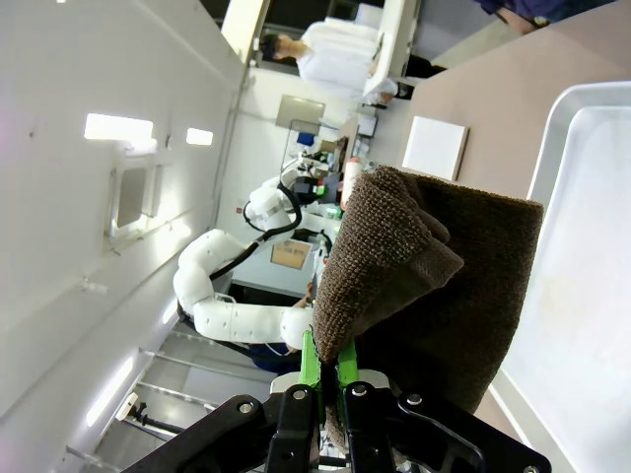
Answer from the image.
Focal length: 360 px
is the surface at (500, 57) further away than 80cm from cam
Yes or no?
No.

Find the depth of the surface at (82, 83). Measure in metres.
Somewhere near 1.804m.

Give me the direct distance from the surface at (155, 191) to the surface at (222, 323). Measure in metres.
Best guess: 2.940m.

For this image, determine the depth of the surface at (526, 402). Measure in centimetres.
Roughly 31.6cm from the viewpoint.

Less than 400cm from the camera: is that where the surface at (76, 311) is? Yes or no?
Yes.

